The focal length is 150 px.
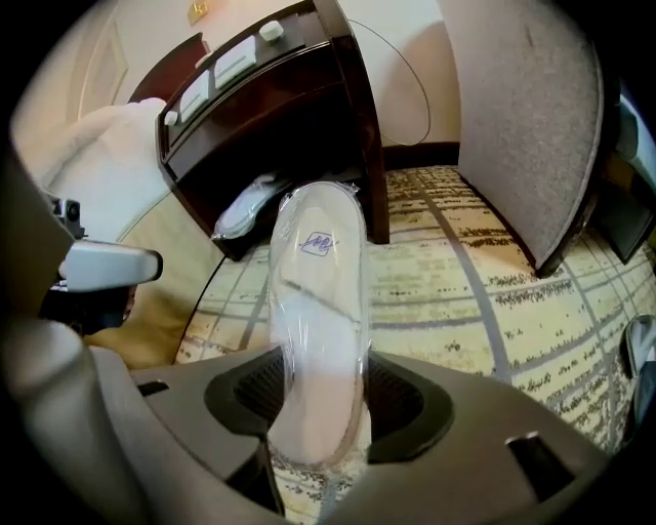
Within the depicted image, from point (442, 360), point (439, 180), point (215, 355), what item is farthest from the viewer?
point (439, 180)

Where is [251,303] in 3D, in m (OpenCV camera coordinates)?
(-0.180, 0.086, 0.339)

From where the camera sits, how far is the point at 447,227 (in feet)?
1.036

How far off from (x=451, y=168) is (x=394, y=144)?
0.285 m

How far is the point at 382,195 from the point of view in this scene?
260 mm

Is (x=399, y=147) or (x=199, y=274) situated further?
(x=399, y=147)

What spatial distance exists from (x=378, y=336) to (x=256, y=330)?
0.759 feet

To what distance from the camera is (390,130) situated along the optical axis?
515 mm

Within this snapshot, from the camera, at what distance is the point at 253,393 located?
55 mm

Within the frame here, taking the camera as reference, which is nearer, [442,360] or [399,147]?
[442,360]

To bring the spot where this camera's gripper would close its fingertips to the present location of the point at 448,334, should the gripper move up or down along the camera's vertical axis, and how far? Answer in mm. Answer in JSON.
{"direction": "down", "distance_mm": 47}

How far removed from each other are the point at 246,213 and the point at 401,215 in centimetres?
38.8

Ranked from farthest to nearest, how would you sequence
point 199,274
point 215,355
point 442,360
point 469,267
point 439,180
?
point 439,180 > point 199,274 > point 215,355 > point 469,267 > point 442,360

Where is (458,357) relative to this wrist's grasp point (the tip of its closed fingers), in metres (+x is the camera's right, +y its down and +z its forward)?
(0.187, 0.073, 0.051)

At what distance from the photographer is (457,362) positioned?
0.155 meters

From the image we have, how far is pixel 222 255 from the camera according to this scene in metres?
0.495

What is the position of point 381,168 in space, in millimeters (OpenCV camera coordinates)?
(89, -162, 225)

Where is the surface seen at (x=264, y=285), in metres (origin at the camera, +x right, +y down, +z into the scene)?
(-0.155, 0.047, 0.362)

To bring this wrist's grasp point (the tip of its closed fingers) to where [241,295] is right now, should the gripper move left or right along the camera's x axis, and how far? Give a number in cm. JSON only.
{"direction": "left", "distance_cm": 21.6}

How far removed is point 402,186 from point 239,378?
0.645 m

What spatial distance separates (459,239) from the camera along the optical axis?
0.930 feet

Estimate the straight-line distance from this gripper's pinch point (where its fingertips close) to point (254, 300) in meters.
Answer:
0.286

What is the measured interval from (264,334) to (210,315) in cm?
21.4

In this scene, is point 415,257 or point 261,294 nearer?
point 415,257

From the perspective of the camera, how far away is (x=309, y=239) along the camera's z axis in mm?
121

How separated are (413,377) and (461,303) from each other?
0.240 metres

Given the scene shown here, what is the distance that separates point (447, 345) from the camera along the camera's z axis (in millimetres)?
175
